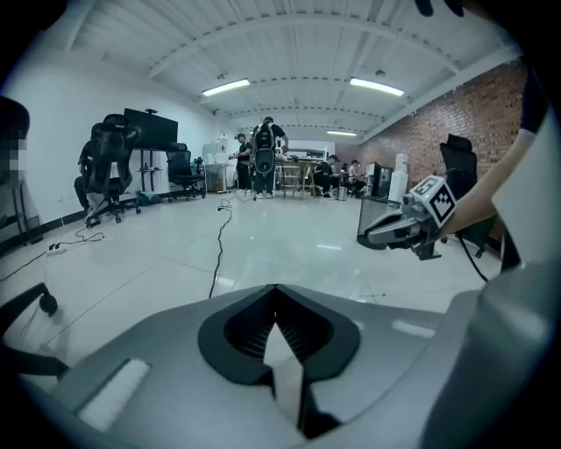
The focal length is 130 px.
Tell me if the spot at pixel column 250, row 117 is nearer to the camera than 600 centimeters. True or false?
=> true
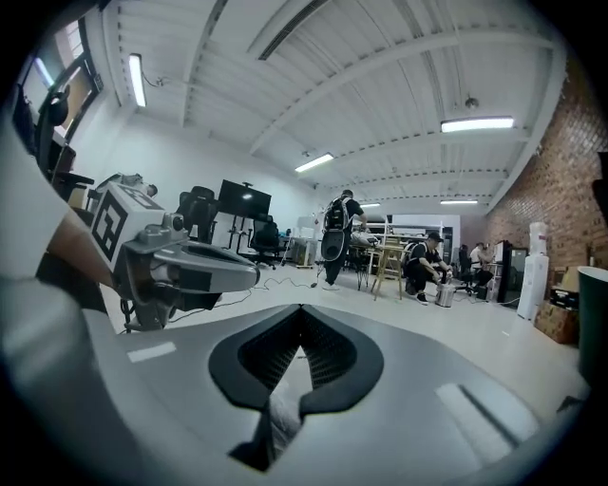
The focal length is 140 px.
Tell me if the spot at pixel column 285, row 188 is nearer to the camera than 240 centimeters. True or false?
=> false
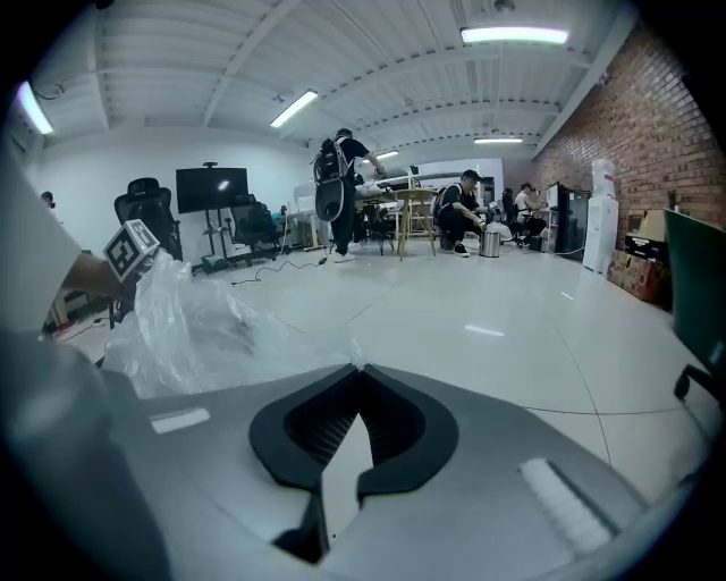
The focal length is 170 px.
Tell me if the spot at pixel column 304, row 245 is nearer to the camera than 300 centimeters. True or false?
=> false
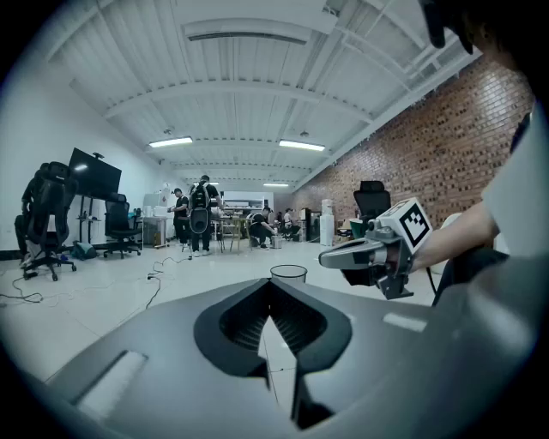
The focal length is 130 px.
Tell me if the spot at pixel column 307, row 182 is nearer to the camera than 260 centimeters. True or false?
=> false
